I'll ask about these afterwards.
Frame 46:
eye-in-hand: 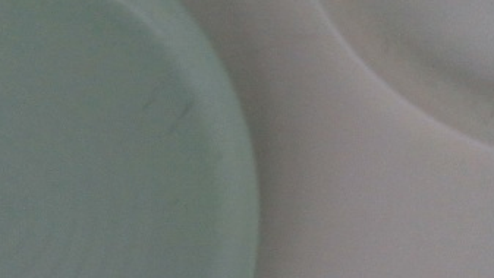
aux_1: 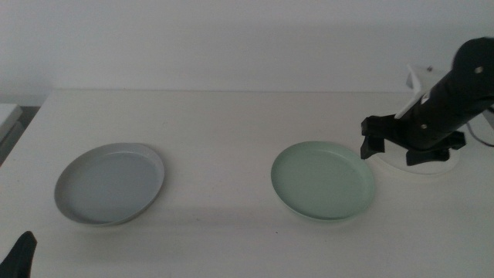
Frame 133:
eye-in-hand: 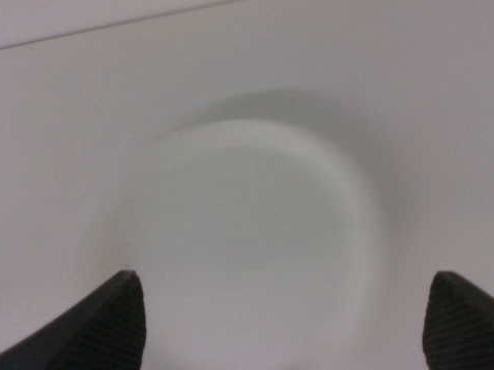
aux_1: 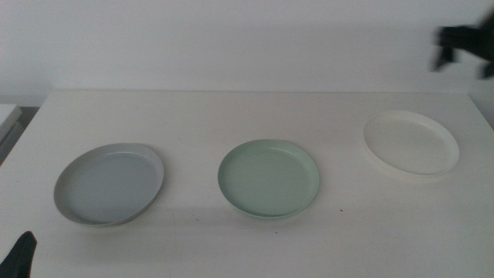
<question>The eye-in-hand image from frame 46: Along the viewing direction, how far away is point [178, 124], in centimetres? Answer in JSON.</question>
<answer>{"value_cm": 21.1}</answer>
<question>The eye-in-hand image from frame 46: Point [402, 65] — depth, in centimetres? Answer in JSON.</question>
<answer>{"value_cm": 20.9}</answer>
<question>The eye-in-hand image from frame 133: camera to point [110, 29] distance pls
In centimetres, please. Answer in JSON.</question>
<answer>{"value_cm": 34.3}</answer>
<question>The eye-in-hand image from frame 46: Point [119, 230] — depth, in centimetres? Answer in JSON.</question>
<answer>{"value_cm": 20.7}</answer>
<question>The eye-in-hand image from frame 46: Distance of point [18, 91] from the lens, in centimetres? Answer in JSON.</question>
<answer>{"value_cm": 21.3}</answer>
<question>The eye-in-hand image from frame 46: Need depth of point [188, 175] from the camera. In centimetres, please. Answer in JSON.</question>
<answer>{"value_cm": 20.9}</answer>
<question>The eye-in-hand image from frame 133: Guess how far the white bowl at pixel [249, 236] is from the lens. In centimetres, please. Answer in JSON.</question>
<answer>{"value_cm": 30.6}</answer>
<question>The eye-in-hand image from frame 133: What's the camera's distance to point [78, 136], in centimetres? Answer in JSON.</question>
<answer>{"value_cm": 33.3}</answer>
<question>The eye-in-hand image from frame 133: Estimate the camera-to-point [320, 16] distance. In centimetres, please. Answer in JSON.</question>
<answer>{"value_cm": 32.5}</answer>
